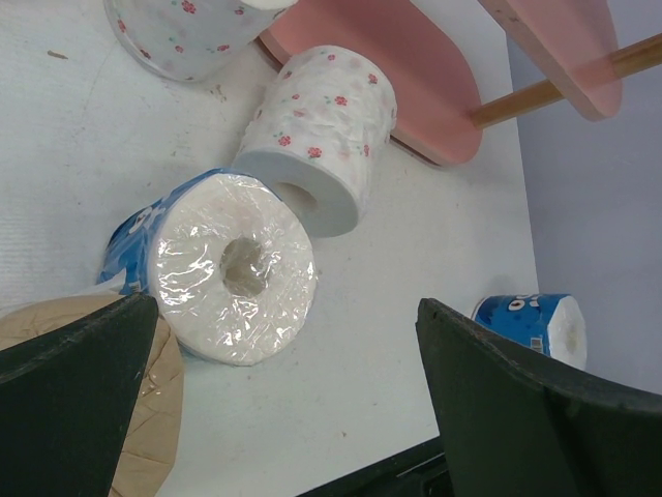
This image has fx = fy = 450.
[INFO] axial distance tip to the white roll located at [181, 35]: 228 millimetres
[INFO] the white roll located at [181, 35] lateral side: left
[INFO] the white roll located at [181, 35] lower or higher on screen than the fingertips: higher
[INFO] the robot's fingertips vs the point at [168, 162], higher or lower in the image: lower
